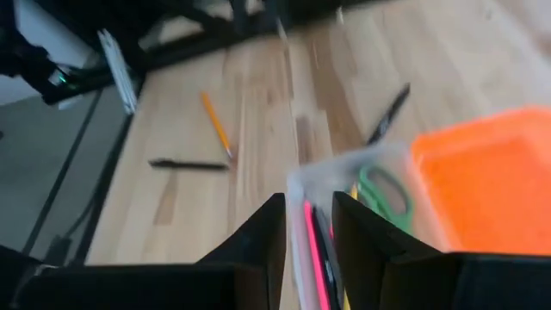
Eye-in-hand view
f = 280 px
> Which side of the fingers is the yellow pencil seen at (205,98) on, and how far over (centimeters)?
15 centimeters to the left.
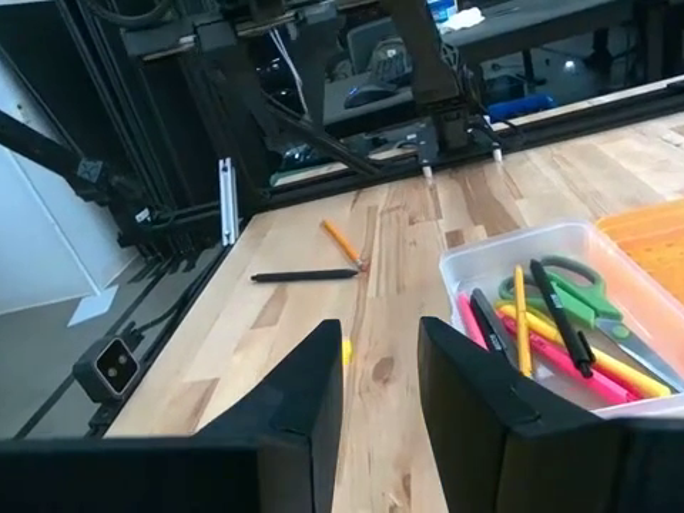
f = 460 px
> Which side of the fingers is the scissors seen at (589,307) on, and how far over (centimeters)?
18 centimeters to the right.
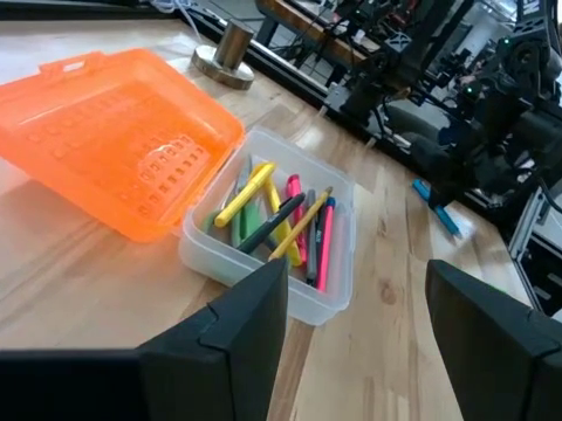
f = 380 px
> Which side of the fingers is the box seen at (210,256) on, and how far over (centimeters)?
9 centimeters to the left.
